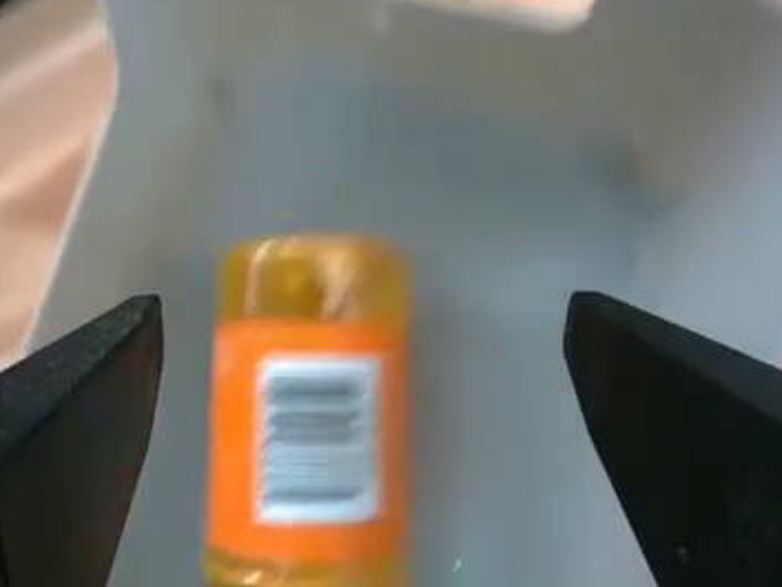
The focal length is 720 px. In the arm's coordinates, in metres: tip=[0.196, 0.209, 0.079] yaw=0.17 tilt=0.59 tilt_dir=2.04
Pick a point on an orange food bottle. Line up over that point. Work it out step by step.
Orange food bottle: pixel (313, 413)
Going straight down, the gripper lands at: (386, 330)
Error right in the picture ~ -0.014 m
Error up in the picture ~ -0.017 m
Picture right, in the arm's axes = (cos(yaw), sin(yaw)) = (cos(0.17), sin(0.17)) = (0.986, 0.169)
Picture up, in the arm's axes = (-sin(yaw), cos(yaw)) = (-0.169, 0.986)
Move = error right * picture right + error up * picture up = -0.014 * (0.986, 0.169) + (-0.017) * (-0.169, 0.986) = (-0.011, -0.019) m
New position = tip + move = (0.196, 0.209) + (-0.011, -0.019) = (0.185, 0.190) m
Length of the move = sqrt((-0.011)**2 + (-0.019)**2) = 0.022 m
Lined up before the move (within 0.02 m)? 0.022 >= 0.02, so no
